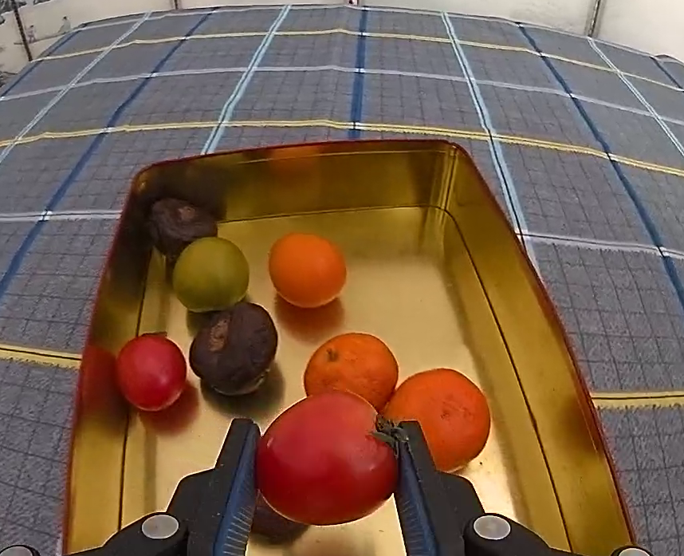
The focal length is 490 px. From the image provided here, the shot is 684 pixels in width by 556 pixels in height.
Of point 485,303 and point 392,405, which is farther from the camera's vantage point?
point 485,303

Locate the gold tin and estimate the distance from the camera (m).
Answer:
(515, 300), 0.209 m

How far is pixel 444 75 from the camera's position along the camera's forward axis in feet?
1.423

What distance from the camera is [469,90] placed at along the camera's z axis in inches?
16.27

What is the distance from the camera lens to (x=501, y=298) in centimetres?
22.2

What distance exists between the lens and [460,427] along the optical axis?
0.165 metres

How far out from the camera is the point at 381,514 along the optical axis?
0.567 ft

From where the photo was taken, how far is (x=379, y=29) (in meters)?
0.520

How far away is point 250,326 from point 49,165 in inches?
10.43

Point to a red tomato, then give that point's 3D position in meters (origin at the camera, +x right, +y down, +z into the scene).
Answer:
(327, 458), at (-0.003, 0.040, 0.104)

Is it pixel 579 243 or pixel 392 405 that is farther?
pixel 579 243

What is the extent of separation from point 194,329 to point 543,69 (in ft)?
1.472

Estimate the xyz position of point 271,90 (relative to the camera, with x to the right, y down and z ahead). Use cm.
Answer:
(-6.0, -16.4, 40.3)

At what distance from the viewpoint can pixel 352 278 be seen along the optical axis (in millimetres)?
254

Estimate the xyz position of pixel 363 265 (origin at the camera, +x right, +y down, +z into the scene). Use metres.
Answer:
(0.011, -0.007, 0.261)

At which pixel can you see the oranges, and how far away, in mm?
[437,416], 166 mm

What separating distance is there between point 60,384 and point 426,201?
0.741 ft

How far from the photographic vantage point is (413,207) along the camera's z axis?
29.1 cm

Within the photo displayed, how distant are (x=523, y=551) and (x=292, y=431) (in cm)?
5.9

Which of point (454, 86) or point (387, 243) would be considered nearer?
point (387, 243)
